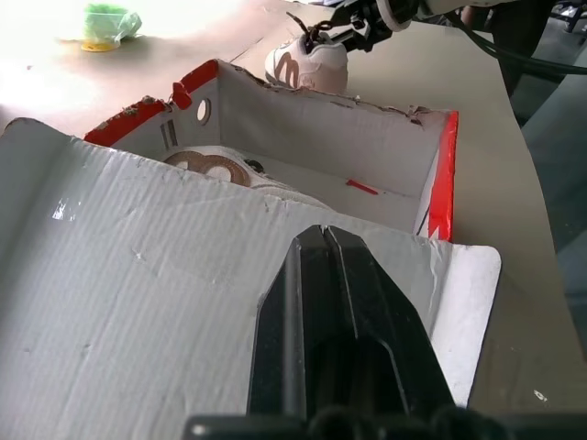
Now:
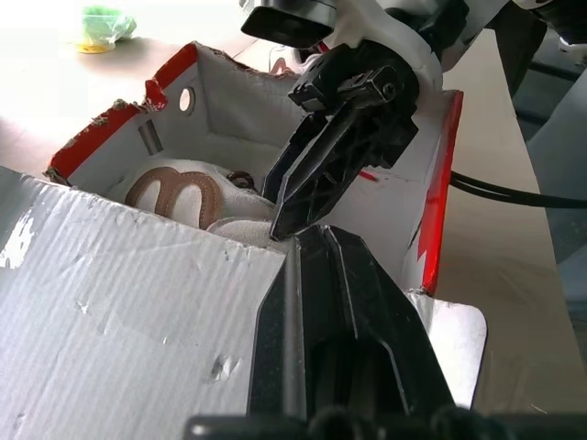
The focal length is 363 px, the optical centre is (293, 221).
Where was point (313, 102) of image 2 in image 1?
moved
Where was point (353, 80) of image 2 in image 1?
moved
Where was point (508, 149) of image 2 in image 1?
[506, 147]
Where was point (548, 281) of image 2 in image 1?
[549, 270]
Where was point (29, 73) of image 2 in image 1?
[35, 70]
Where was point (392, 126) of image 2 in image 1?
moved
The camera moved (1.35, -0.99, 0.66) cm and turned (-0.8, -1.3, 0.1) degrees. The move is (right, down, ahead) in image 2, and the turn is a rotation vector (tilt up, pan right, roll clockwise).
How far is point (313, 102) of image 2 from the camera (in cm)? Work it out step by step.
In image 1: it moved, so can't triangulate
Depth by eye: about 16.9 cm
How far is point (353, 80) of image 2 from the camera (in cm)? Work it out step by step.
In image 1: it moved, so can't triangulate
Depth by eye: about 15.5 cm
